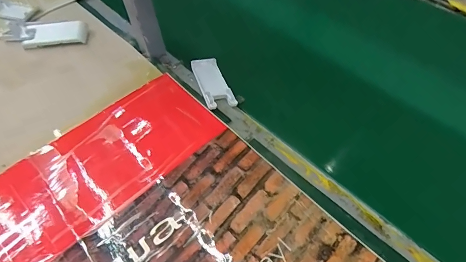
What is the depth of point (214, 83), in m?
0.484
